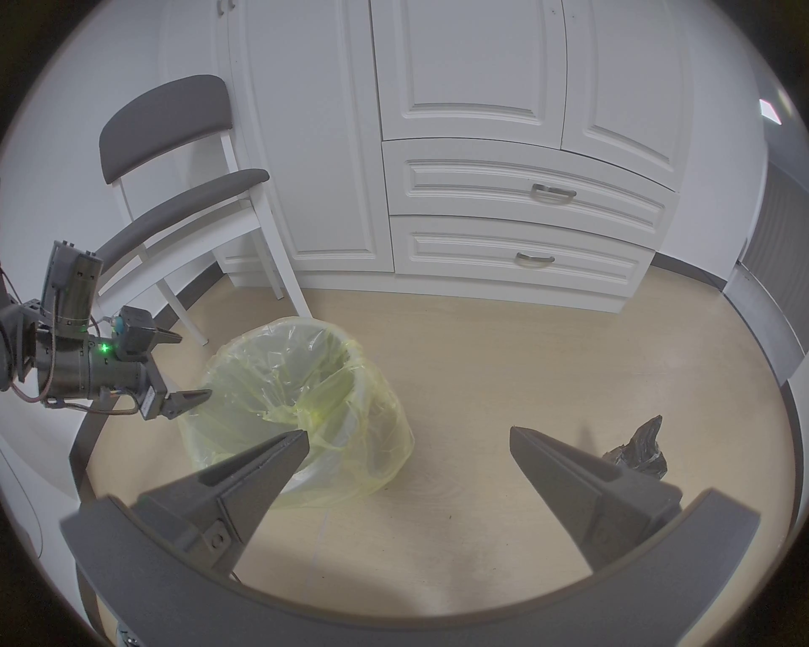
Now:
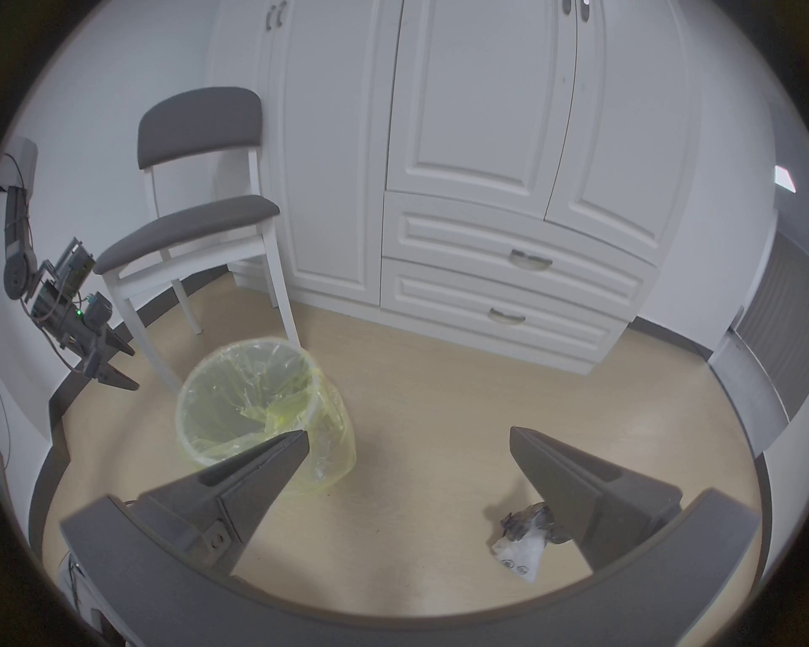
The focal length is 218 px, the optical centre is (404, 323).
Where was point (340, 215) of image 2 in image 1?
[335, 179]
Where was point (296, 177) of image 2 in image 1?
[278, 149]
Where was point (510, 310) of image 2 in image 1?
[536, 252]
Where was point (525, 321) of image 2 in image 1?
[553, 262]
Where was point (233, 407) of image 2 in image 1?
[253, 414]
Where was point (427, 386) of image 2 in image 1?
[465, 347]
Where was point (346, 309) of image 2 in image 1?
[357, 284]
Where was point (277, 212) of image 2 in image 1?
[267, 178]
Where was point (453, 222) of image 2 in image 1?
[464, 162]
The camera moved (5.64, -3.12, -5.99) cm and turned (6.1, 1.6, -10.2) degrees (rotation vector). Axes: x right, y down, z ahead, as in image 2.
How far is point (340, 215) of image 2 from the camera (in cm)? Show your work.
Same point in image 1: (335, 179)
Lens distortion: too large to triangulate
Depth ≈ 57.6 cm
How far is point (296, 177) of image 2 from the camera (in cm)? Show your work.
Same point in image 1: (278, 149)
Lens distortion: too large to triangulate
Depth ≈ 53.2 cm
